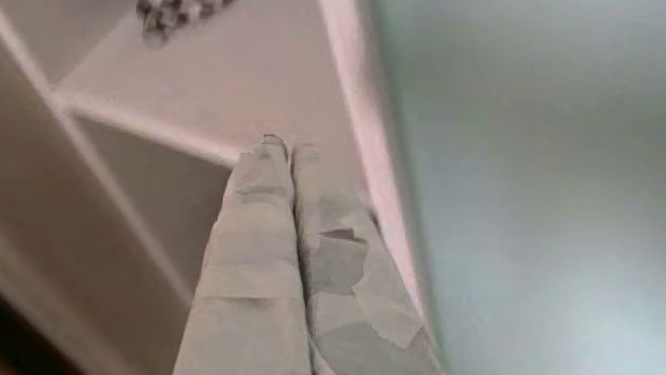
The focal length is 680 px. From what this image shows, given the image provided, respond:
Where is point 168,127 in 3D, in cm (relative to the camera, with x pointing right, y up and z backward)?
(-12.4, 4.4, -49.4)

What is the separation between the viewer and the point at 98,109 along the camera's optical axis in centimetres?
53.1

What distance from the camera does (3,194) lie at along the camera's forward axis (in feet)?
1.86

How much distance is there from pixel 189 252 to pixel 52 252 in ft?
0.59

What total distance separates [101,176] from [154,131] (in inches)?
6.35

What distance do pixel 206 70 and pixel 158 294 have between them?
359mm

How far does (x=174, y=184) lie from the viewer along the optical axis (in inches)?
28.03

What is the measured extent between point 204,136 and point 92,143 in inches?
7.21

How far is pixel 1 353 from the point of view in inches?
30.35

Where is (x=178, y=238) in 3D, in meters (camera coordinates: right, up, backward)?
(-0.177, -0.058, -0.747)

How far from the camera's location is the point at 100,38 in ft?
1.91

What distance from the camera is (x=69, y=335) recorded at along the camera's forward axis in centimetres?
76.3

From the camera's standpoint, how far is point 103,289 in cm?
70.9

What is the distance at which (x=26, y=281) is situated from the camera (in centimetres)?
65.0

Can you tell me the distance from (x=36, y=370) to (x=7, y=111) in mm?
444

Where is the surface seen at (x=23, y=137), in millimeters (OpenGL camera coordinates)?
(-275, 45, -565)

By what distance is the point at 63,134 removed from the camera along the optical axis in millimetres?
601
